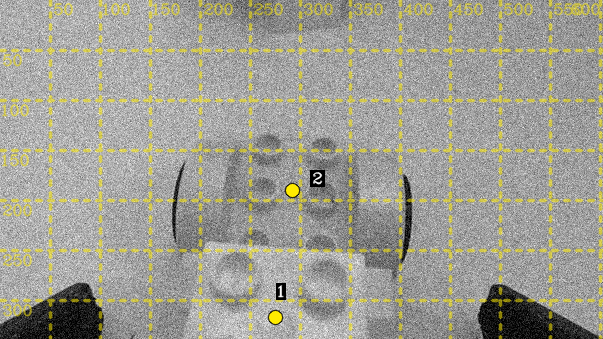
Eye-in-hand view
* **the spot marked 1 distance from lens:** 6.9 cm
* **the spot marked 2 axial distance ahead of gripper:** 2.4 cm
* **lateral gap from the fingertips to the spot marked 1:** left 0.2 cm
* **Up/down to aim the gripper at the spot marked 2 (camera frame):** up
